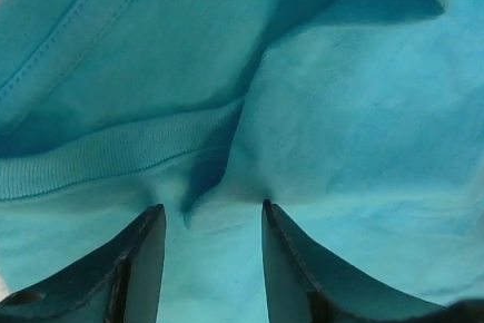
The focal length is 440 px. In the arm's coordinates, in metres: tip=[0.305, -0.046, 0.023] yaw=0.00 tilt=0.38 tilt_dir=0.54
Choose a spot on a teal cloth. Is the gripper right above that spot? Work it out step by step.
Teal cloth: at (348, 60)
Going straight down, the gripper lands at: (205, 203)
Gap right in the picture ≈ 0.047 m
Gap up in the picture ≈ 0.047 m
Picture right, in the arm's axes = (cos(yaw), sin(yaw)) = (cos(0.00), sin(0.00)) = (1.000, 0.000)
Picture up, in the arm's axes = (-sin(yaw), cos(yaw)) = (0.000, 1.000)
Move = gap right × picture right + gap up × picture up = 0.047 × (1.000, 0.000) + 0.047 × (0.000, 1.000) = (0.047, 0.047) m
Target = tip + move = (0.305, -0.046) + (0.047, 0.047) = (0.352, 0.001) m
Distance to move = √(0.047² + 0.047²) = 0.066 m
Lined up (within 0.02 m)? 0.066 ≥ 0.02, so no
